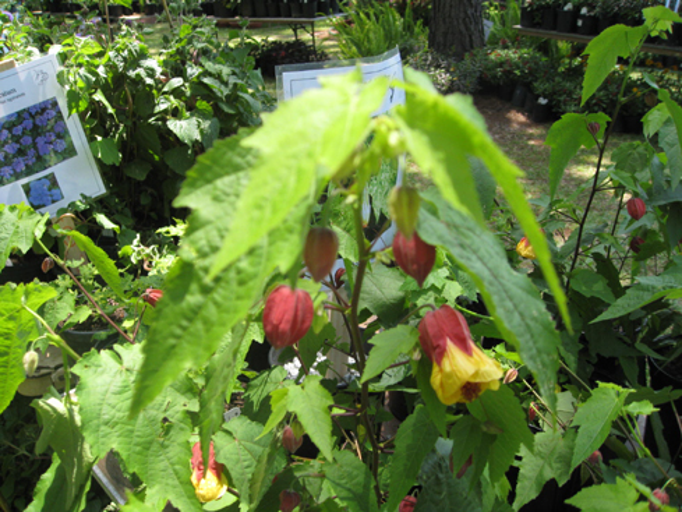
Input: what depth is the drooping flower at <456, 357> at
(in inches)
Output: 12.7 in
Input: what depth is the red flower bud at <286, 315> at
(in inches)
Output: 12.4 in
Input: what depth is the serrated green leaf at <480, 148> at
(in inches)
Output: 8.7 in
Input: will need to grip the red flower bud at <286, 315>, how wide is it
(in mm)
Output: 21 mm
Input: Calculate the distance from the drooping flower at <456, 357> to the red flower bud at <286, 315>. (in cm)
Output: 7.4 cm
